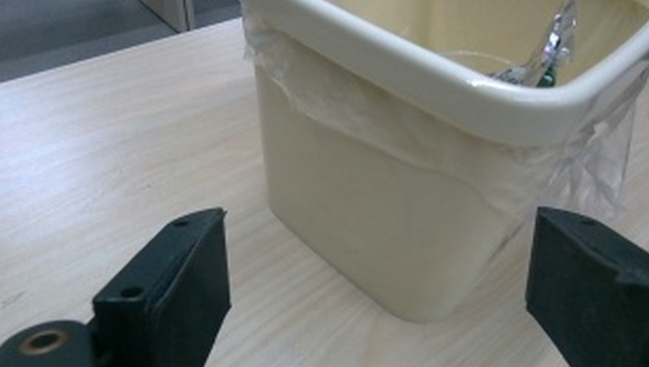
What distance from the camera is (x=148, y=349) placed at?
0.067 meters

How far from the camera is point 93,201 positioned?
289 mm

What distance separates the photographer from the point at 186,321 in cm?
7.8

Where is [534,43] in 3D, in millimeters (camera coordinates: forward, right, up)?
(261, 121, 81)

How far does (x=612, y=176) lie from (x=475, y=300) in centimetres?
10.1

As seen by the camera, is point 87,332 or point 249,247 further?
point 249,247

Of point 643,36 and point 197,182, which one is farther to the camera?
point 197,182

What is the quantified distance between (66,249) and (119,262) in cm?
3.1

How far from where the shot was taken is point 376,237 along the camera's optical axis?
0.218 meters

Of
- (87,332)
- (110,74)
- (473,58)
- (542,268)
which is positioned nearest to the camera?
(87,332)

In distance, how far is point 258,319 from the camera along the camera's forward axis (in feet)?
0.789

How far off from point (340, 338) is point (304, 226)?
0.067 meters

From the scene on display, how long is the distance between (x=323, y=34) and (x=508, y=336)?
188mm

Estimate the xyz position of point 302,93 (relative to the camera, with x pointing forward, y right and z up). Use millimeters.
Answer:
(190, -9, 36)

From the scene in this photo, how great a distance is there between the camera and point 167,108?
0.361 meters

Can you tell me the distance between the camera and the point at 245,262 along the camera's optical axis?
0.265 meters

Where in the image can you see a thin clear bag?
(574, 169)

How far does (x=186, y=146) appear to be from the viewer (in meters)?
0.331
